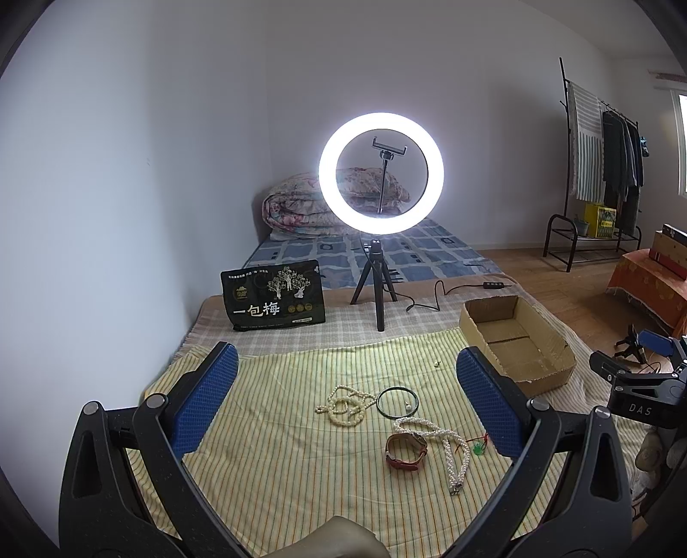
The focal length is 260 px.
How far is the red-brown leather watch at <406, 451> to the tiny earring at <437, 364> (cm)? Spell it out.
Twenty centimetres.
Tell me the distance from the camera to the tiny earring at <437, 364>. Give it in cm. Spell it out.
Forty-six centimetres.
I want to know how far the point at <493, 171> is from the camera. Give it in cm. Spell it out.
One hundred sixty-nine centimetres.
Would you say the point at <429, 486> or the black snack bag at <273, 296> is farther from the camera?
The black snack bag at <273, 296>.
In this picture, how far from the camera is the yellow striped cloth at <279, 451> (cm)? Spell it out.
Thirty-one centimetres.
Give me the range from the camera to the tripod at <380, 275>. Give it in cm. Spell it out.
Sixty centimetres.
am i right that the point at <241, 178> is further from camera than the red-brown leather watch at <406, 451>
Yep.
